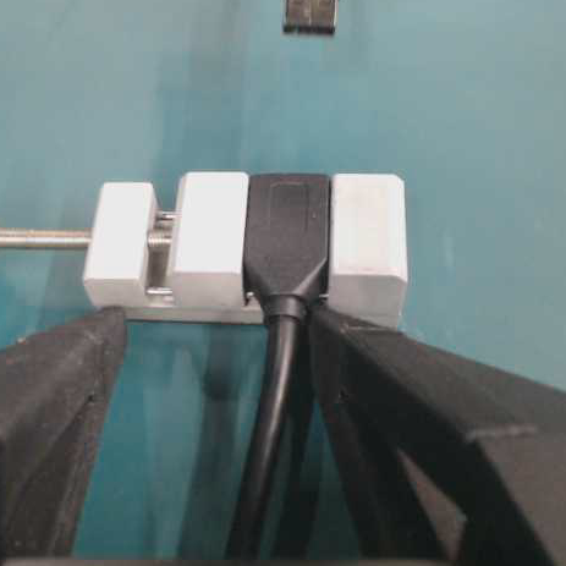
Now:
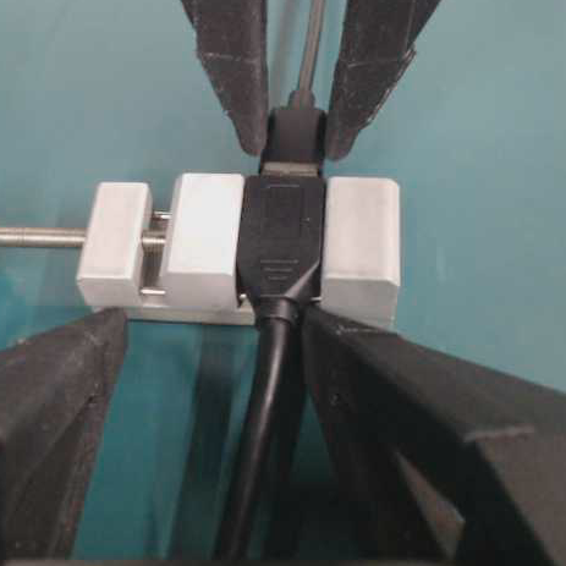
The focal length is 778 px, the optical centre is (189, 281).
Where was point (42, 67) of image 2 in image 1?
[43, 69]
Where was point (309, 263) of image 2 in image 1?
[317, 260]
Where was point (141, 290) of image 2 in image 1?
[147, 290]
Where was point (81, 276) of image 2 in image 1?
[86, 277]
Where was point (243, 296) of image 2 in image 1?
[251, 294]
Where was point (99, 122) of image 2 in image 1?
[101, 123]
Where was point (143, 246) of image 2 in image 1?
[149, 246]
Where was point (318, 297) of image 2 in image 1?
[326, 294]
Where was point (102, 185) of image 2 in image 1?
[106, 185]
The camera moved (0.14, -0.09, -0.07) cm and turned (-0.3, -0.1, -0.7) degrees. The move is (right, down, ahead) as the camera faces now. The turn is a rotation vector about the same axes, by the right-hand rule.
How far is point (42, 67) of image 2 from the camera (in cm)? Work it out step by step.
In image 1: (43, 69)
Lens distortion: small
Corrected for the turn = (43, 69) rotated by (0.3, 0.1, 0.7) degrees = (47, 63)
Disparity in x = 47 - 42 = 5 px, too small to triangulate
Estimated depth ≈ 20.2 cm
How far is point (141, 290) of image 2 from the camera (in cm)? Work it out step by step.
In image 1: (147, 290)
Lens distortion: small
Corrected for the turn = (147, 290) rotated by (0.3, 0.1, 0.7) degrees = (148, 285)
Disparity in x = 148 - 141 = 7 px, too small to triangulate
Estimated depth ≈ 15.0 cm
